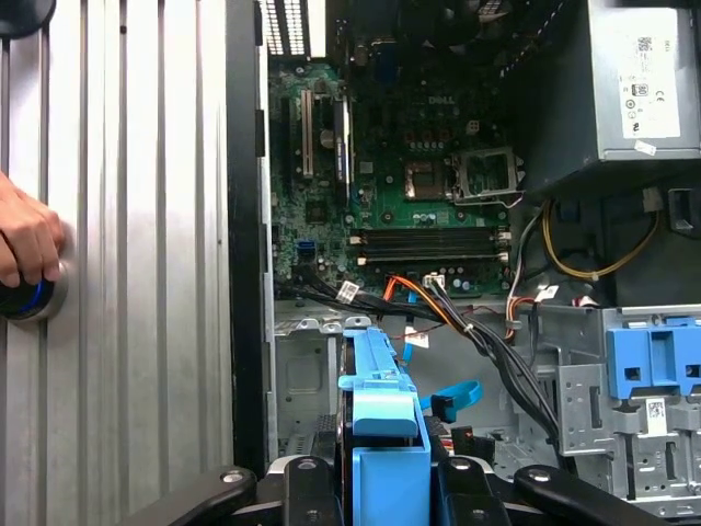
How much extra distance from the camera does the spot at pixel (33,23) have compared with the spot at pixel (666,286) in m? By about 0.086 metres.
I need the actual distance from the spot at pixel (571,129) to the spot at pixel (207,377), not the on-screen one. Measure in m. That's roughly 0.400 metres.
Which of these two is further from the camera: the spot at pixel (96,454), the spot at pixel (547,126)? The spot at pixel (96,454) is further.
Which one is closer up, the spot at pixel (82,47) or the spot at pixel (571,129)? The closer one is the spot at pixel (571,129).
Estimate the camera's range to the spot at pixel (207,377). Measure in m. 0.441 metres, roughly.
